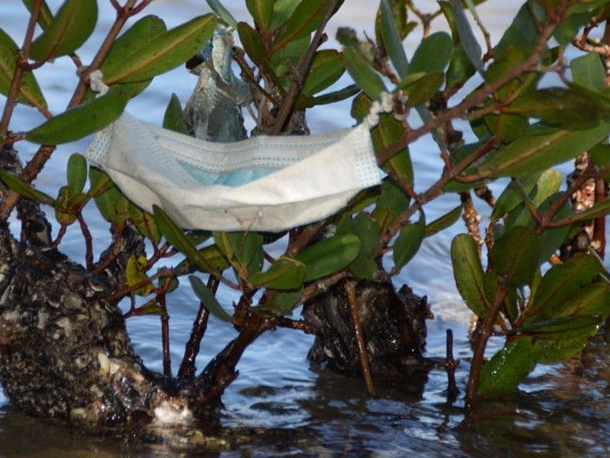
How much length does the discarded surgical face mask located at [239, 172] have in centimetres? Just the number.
16.5
